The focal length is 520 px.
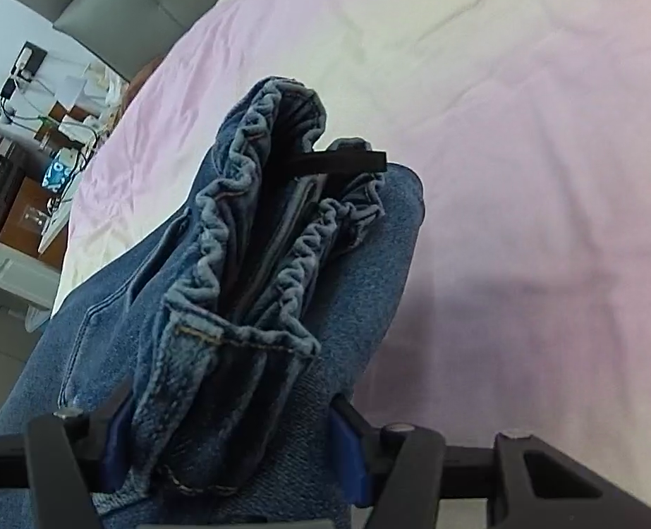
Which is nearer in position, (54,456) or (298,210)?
(54,456)

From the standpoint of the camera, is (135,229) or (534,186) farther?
(135,229)

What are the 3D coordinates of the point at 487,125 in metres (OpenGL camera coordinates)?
(0.115, 0.096, -0.347)

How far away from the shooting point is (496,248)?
31.0 centimetres

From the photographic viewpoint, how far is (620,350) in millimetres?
231

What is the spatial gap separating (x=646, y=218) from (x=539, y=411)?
0.380 ft

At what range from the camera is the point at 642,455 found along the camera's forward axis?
0.658 feet

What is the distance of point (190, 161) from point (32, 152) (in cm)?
151.7

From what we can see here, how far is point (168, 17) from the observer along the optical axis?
109.0 cm

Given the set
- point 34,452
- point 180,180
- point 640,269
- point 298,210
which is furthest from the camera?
point 180,180

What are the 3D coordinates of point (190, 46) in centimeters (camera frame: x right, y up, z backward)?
(-21.6, 36.8, -80.5)

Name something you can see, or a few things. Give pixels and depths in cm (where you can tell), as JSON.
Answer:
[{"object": "pants", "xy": [256, 306]}, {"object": "bedspread", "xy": [558, 79], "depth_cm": 31.2}]

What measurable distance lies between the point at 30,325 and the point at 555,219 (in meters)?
2.876

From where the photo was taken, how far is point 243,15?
0.724 metres

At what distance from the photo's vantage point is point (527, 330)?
0.899 feet

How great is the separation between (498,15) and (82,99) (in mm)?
1548

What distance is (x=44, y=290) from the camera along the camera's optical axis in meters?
1.902

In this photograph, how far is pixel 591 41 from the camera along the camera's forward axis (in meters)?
0.298
